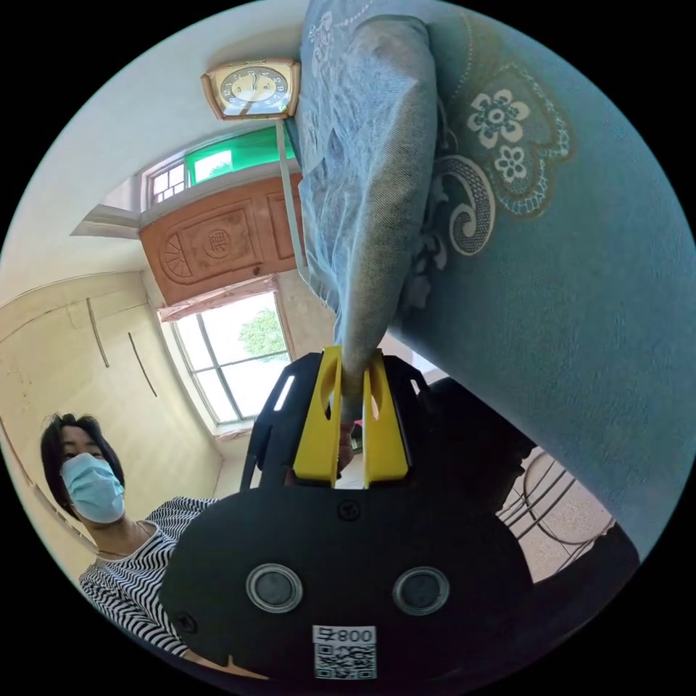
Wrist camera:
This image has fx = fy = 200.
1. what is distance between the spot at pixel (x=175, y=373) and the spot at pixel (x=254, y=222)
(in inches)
about 125.8 inches
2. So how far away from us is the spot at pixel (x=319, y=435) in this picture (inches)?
about 2.8 inches
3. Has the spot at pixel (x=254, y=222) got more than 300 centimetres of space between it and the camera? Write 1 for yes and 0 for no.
0
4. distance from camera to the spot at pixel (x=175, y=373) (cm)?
about 307.1 centimetres
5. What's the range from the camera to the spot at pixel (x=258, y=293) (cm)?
about 284.9 centimetres
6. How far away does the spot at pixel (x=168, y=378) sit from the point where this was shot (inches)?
about 112.6 inches
